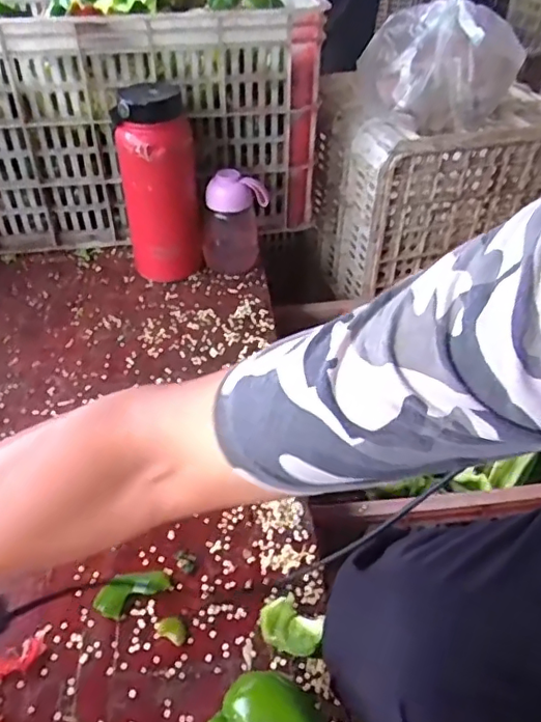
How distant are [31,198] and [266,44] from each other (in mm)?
356

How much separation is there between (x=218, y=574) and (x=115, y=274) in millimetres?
449

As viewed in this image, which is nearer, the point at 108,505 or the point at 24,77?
the point at 108,505

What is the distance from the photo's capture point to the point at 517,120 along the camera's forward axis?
31.18 inches

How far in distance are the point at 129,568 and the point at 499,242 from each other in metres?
0.378

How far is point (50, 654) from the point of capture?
42.2 centimetres

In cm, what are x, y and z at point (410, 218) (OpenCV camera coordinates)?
(19.2, -19.6, 81.3)

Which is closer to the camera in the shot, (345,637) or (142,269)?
(345,637)

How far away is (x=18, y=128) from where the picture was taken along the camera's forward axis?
705mm

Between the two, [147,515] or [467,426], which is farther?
[147,515]

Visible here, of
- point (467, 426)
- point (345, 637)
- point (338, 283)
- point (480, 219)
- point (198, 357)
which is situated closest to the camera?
point (467, 426)

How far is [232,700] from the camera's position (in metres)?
0.349

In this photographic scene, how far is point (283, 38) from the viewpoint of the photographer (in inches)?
26.92

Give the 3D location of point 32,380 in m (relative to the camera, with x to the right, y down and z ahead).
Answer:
(-0.254, 0.020, 0.629)

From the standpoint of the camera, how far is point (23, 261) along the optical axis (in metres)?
0.801

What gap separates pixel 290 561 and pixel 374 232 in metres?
0.500

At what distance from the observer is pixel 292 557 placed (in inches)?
19.08

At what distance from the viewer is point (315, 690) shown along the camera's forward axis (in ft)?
1.358

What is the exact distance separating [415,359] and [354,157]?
0.651 m

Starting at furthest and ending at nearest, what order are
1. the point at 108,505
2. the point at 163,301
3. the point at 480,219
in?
the point at 480,219
the point at 163,301
the point at 108,505

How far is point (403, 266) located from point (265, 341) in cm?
29.5

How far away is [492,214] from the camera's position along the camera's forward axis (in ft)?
2.772

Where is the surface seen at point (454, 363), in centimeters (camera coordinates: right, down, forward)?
(7.1, 0.1, 22.9)
